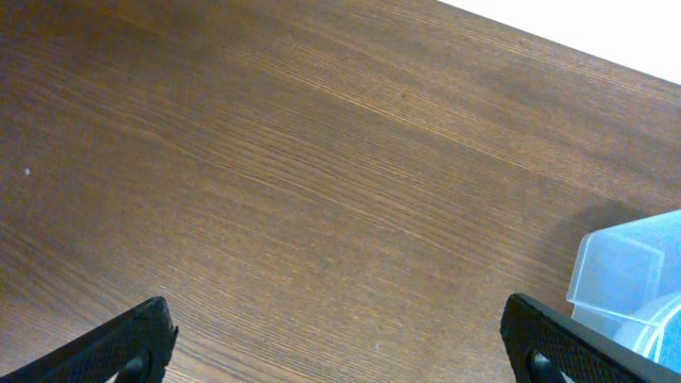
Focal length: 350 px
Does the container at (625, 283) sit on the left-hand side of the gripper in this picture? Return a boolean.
false

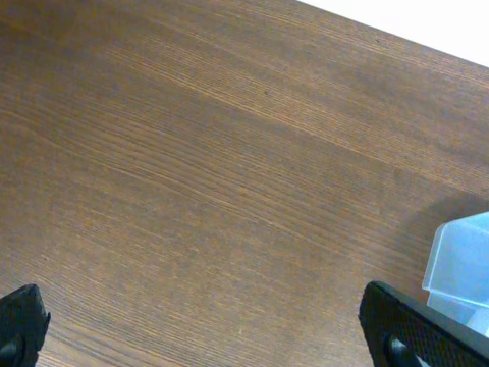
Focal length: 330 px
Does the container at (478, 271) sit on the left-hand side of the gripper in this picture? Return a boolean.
false

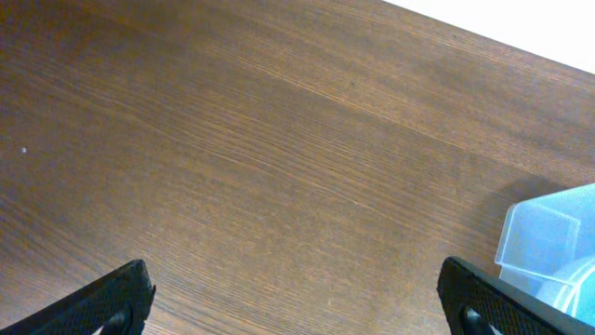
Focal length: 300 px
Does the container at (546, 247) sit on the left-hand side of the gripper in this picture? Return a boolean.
false

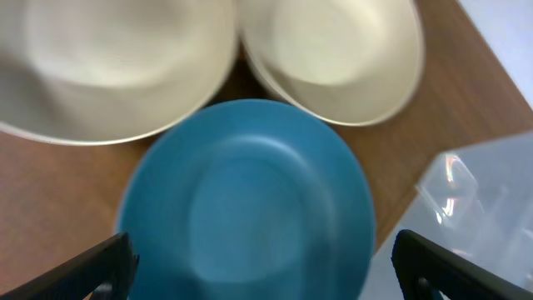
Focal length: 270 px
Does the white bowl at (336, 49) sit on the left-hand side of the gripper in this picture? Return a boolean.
false

